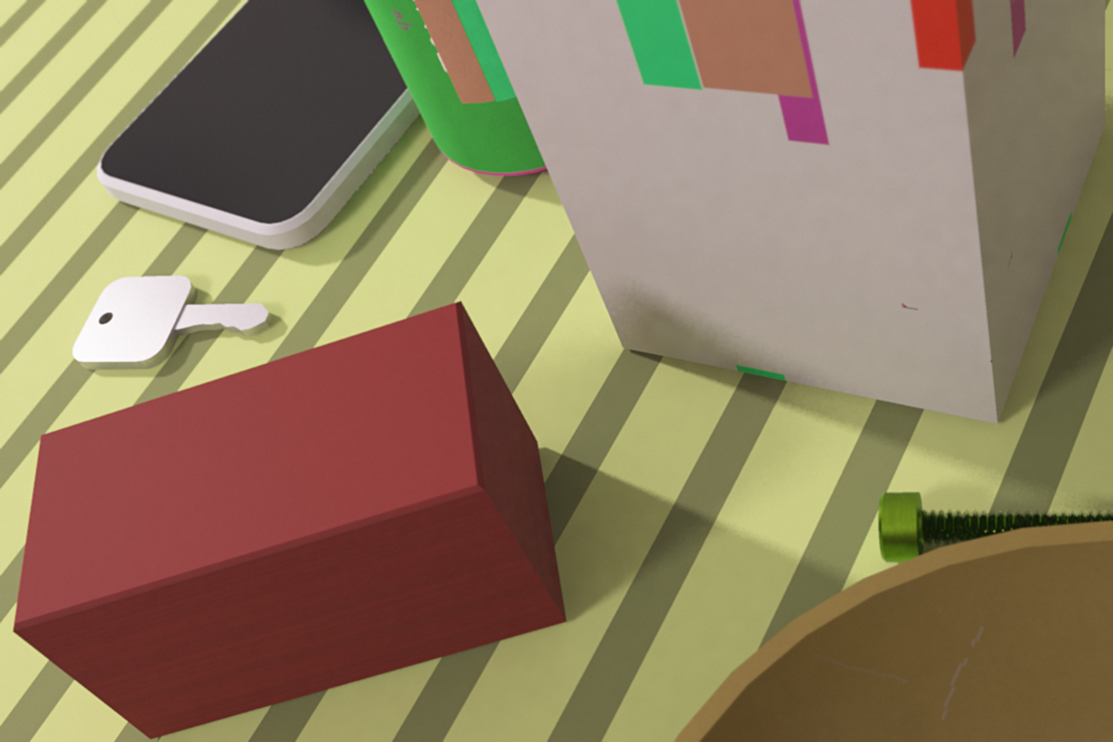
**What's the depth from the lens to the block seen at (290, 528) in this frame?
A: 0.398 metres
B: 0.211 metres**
B: 0.211 metres

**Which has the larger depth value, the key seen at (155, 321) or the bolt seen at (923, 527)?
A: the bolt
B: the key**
B: the key

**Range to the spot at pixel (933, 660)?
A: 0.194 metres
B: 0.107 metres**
A: 0.194 metres

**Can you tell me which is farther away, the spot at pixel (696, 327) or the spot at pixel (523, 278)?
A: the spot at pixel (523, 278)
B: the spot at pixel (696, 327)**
A: the spot at pixel (523, 278)

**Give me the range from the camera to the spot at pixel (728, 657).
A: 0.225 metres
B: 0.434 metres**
A: 0.225 metres

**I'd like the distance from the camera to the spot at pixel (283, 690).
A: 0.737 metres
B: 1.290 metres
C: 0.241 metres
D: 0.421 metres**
C: 0.241 metres

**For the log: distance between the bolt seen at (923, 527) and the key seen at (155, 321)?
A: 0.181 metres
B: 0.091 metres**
A: 0.181 metres

